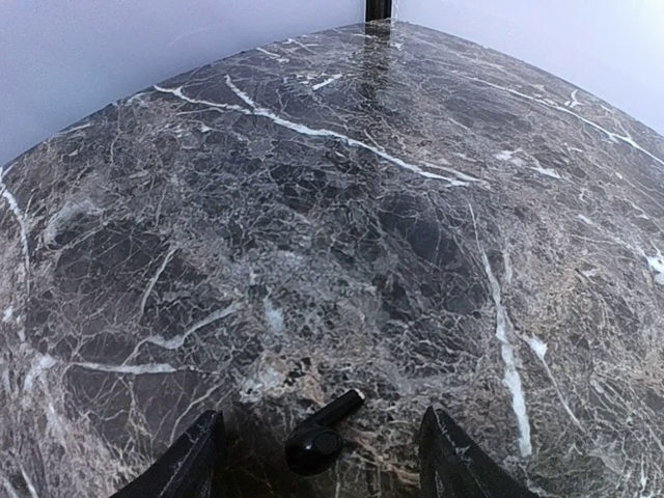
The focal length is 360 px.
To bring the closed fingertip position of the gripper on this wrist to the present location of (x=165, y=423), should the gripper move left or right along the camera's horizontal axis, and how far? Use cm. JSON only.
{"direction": "left", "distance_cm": 5.1}

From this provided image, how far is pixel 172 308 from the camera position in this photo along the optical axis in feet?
0.418

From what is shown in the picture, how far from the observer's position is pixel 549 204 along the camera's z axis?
164mm

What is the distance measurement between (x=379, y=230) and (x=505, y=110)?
176 millimetres

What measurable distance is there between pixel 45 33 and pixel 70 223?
214 mm

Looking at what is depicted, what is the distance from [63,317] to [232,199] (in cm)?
9.7

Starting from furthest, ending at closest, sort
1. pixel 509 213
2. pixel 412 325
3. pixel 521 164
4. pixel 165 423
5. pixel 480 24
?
pixel 480 24, pixel 521 164, pixel 509 213, pixel 412 325, pixel 165 423

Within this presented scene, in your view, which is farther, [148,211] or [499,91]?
[499,91]

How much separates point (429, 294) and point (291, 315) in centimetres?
5.2

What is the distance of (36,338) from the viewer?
11.5cm

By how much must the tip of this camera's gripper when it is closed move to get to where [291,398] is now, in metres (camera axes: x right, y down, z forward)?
(-0.010, -0.005, 0.012)

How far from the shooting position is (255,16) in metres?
0.356

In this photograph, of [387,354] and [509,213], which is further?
[509,213]

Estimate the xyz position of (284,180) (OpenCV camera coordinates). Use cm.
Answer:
(-1.9, -3.5, 17.6)

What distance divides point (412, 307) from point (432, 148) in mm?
110

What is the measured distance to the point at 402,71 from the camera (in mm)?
280

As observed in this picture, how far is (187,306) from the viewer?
0.420ft

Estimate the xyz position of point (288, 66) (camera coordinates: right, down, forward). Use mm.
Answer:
(-29, -163, 289)

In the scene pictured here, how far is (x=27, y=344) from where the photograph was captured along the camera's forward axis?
112 mm

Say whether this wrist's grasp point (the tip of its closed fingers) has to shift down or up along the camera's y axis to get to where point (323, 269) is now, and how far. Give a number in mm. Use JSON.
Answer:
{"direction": "up", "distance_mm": 44}

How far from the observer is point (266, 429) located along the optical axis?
0.324 ft

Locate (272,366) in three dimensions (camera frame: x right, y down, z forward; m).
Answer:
(-0.016, 0.039, 0.113)

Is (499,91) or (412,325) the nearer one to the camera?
(412,325)

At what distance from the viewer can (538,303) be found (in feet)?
0.411

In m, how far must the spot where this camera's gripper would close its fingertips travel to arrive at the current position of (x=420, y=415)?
0.031

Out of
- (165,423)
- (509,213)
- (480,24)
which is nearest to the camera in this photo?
(165,423)

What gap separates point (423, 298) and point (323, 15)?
449 mm
